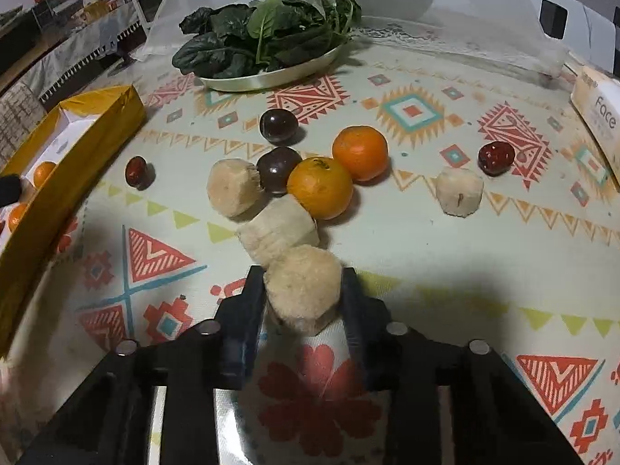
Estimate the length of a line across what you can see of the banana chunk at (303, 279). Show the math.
Real size ≈ 3.5 cm
Edge pixels: (289, 328), (314, 246)
Size in pixels = √((314 - 289)² + (328 - 246)²) = 86 px
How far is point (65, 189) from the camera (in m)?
0.18
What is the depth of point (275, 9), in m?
0.22
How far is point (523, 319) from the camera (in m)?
0.10
